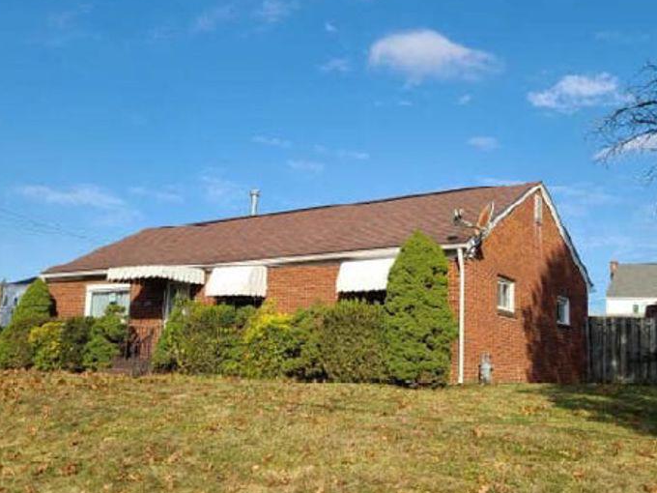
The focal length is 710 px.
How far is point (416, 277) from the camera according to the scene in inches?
610

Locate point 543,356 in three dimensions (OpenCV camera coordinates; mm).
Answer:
(6260, 3201, 20892)

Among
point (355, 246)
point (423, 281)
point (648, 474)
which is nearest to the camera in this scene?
point (648, 474)

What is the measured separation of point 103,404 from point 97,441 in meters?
2.36

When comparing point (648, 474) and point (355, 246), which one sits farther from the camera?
point (355, 246)

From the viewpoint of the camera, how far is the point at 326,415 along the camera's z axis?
11.5 meters

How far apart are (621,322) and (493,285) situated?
619 centimetres

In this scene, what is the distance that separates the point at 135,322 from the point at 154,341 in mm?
3992

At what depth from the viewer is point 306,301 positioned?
1961cm

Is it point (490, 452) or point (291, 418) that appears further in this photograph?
point (291, 418)

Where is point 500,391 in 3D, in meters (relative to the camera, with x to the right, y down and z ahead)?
(3.57, 3.02, 14.83)

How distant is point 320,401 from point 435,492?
530 centimetres

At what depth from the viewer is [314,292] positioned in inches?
769

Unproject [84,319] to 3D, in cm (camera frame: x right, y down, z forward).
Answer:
(-682, 204, 1961)

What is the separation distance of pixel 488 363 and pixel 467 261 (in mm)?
2575

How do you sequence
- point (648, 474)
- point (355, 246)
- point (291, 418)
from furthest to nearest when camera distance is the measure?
point (355, 246)
point (291, 418)
point (648, 474)

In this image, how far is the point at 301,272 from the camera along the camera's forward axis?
65.4 ft

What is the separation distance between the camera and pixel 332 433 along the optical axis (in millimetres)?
10194

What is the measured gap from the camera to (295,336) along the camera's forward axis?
54.0 ft

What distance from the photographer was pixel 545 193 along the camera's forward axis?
22217 millimetres

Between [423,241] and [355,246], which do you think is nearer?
[423,241]

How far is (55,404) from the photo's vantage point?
12.8 metres

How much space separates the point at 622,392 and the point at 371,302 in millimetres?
6319
